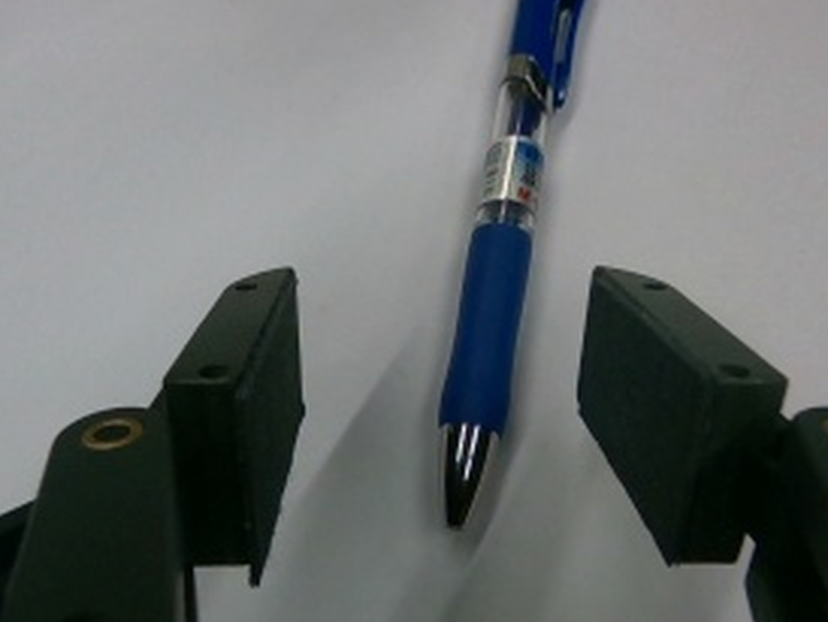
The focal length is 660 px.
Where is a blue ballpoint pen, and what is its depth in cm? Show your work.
Location: (491, 312)
Endpoints: (470, 248), (529, 260)
Apparent span = sqrt((529 - 470)**2 + (260 - 248)**2) = 60 px
Physical span ~ 1.1 cm
Depth = focal length * physical span / apparent span = 660 * 1.1 / 60 = 12.1 cm
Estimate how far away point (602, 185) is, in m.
0.134
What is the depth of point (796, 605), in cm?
6.5
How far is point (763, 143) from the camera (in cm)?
13.3
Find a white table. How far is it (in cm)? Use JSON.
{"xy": [13, 155], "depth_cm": 15.7}
